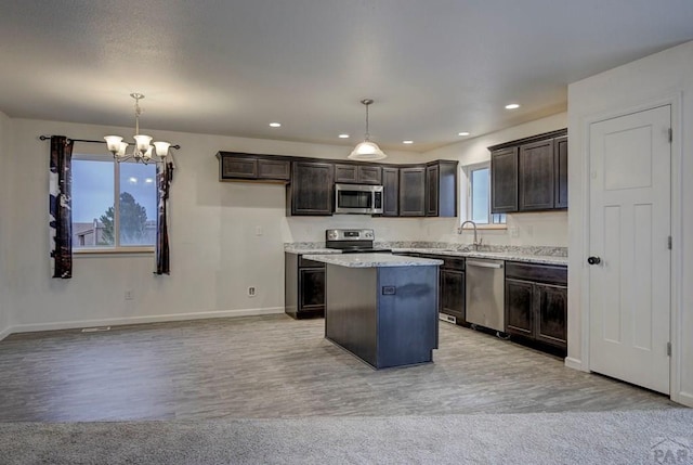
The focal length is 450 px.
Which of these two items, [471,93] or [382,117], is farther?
[382,117]

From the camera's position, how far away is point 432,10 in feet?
8.40

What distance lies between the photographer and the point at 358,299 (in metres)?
4.05

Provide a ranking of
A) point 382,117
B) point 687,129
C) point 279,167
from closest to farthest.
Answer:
point 687,129 < point 382,117 < point 279,167

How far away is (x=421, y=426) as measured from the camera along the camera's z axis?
265cm

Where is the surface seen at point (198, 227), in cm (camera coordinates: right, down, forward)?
(-195, -7, 593)

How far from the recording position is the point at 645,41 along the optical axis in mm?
2979

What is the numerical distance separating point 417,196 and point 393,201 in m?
0.37

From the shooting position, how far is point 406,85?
3.89m

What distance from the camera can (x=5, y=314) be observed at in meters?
5.00

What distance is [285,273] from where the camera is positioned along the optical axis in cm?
637

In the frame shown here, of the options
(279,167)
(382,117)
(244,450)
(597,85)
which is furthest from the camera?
(279,167)

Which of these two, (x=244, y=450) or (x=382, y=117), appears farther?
(x=382, y=117)

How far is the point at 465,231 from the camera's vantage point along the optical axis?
20.7 ft

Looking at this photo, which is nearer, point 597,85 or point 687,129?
point 687,129

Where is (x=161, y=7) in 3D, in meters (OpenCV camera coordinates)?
(-1.04, -1.26, 2.52)

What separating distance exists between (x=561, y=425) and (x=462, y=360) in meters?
1.39

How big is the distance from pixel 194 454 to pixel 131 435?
48cm

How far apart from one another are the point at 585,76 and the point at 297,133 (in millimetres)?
3436

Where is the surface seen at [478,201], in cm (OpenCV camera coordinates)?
(184, -44, 626)

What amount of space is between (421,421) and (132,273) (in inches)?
169

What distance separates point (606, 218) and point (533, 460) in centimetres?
210

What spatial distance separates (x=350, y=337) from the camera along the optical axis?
4.22 m
